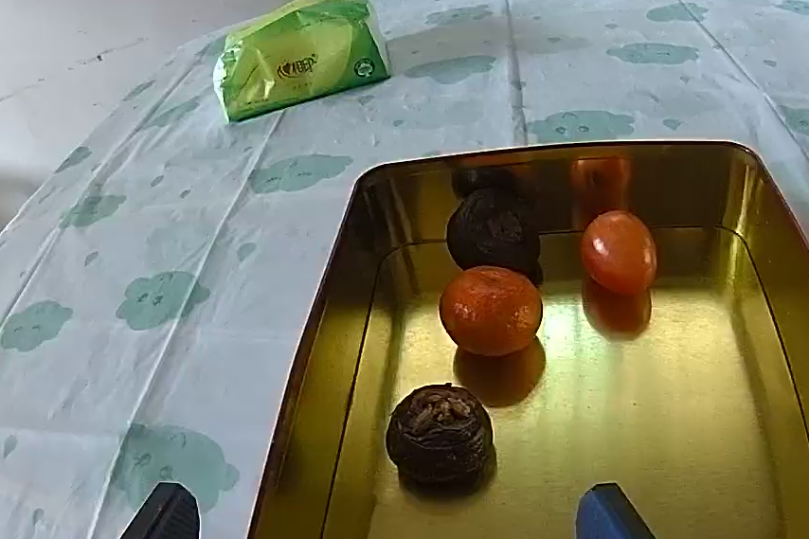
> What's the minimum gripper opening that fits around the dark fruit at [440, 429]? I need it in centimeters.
3.5cm.
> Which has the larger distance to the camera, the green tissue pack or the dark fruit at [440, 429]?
The green tissue pack.
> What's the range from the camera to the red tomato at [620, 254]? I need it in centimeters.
21.4cm.
